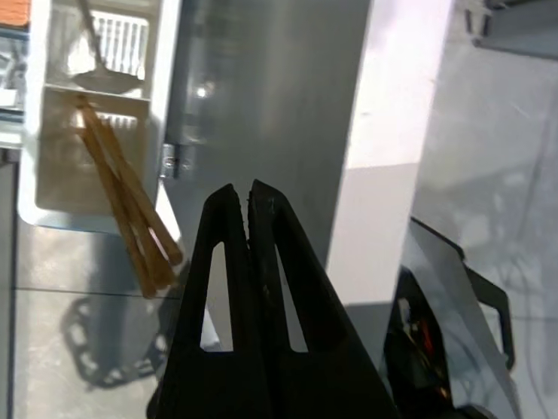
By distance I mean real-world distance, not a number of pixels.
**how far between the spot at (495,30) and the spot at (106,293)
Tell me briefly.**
Just about 82.1 centimetres.

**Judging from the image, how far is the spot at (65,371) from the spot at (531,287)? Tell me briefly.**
Just about 102.3 centimetres.

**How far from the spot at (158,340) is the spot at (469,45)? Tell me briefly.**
~80.2 centimetres

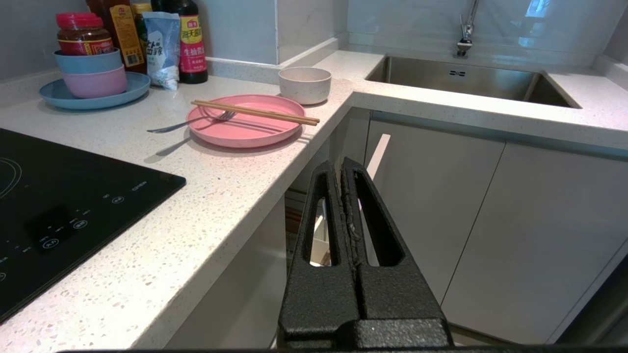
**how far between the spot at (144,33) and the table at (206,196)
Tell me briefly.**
Just about 60.2 centimetres.

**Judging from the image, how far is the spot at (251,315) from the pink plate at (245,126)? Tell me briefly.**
Just about 33.7 centimetres.

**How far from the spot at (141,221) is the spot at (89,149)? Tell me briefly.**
~23.3 centimetres

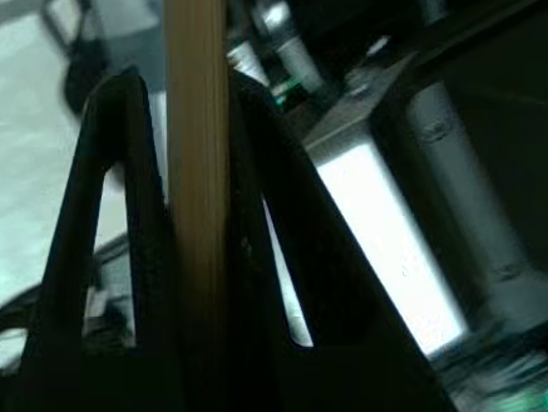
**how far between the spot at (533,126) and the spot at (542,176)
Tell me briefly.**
Just about 3.1 centimetres.

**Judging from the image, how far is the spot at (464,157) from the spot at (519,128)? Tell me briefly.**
Just about 5.7 centimetres.

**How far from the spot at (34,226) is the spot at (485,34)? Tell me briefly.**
~83.9 centimetres

